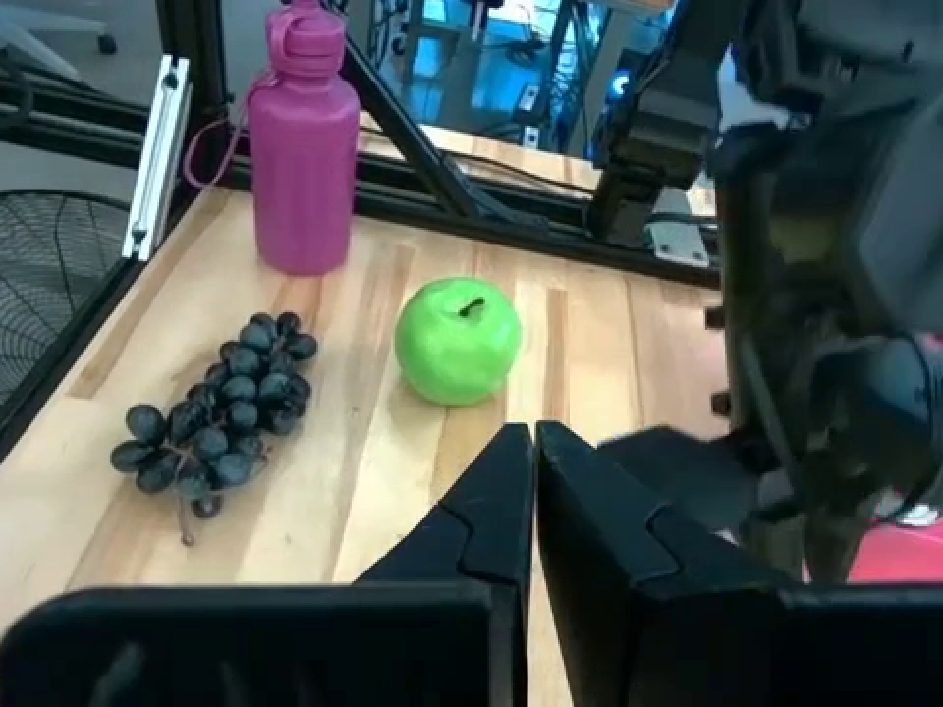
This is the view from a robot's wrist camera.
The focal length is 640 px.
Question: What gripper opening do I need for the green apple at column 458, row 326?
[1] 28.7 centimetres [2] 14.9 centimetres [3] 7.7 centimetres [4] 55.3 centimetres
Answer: 3

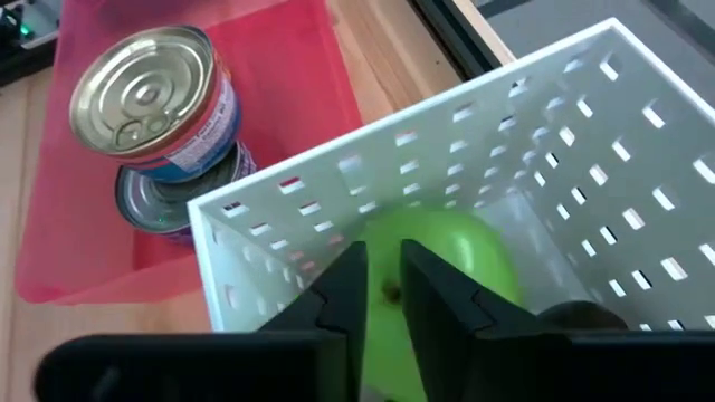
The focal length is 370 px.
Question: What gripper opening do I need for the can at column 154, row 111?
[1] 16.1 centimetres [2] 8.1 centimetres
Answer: 2

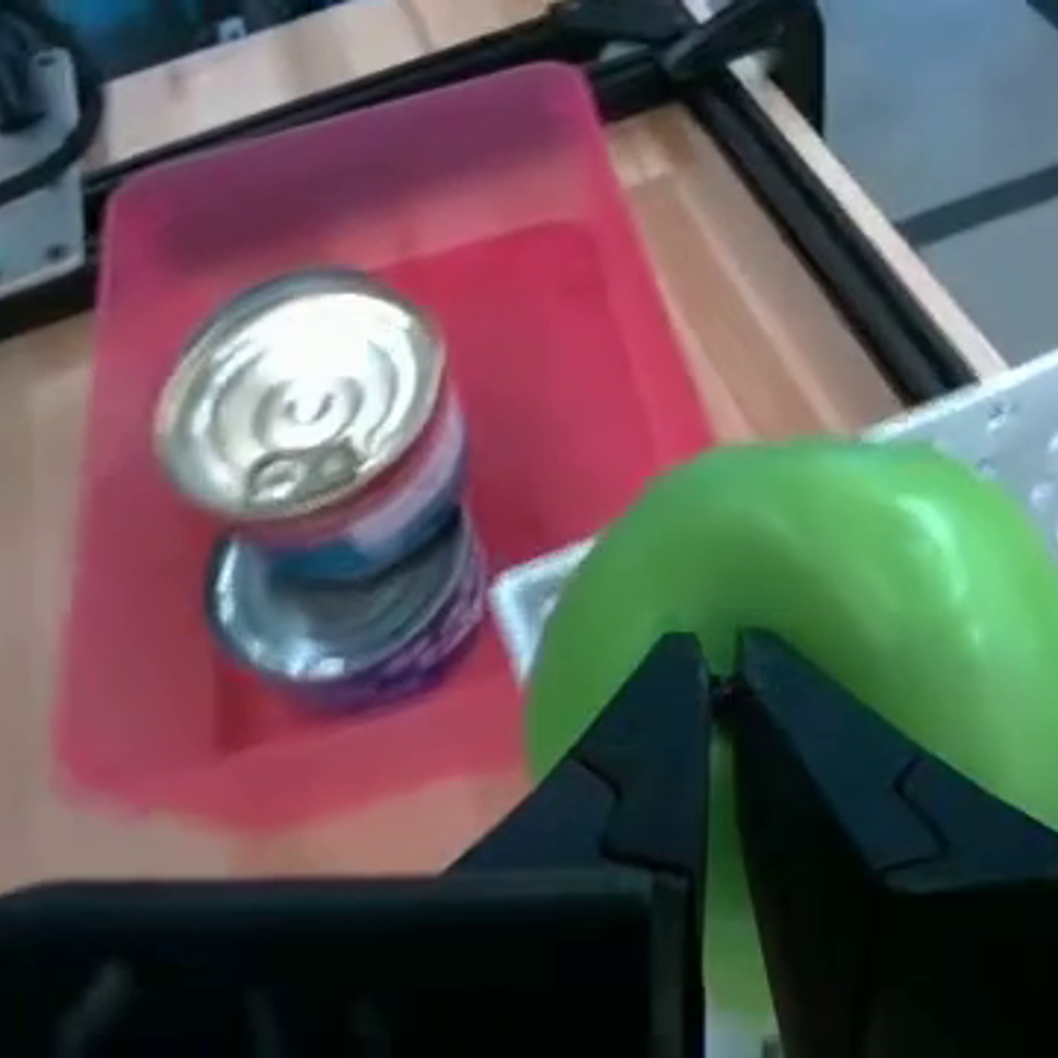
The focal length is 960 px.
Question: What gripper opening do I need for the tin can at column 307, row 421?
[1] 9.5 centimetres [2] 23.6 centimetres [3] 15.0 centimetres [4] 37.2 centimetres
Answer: 1

